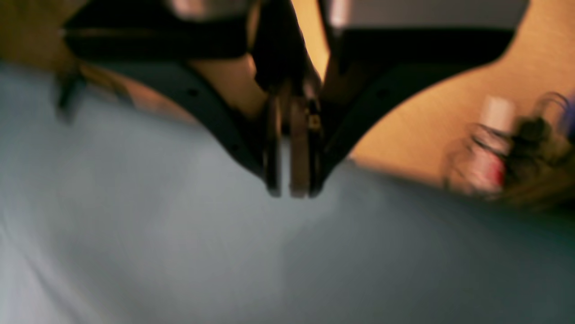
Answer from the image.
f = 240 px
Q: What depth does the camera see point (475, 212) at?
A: 139 mm.
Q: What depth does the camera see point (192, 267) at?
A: 179 mm.
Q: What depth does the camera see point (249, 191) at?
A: 184 mm.
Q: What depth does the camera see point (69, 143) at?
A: 267 mm.
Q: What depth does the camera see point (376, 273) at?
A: 143 mm.
